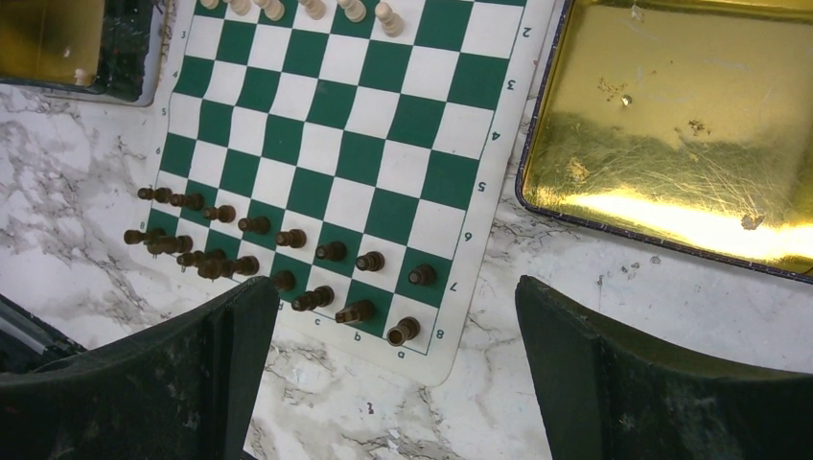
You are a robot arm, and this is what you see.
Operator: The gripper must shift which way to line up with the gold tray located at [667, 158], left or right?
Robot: right
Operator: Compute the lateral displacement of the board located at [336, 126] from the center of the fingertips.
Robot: left 2.0 inches
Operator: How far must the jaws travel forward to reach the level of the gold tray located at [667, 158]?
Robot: ~4.7 inches
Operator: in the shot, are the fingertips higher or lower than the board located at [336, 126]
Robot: lower
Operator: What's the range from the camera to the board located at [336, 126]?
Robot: ~13.1 inches
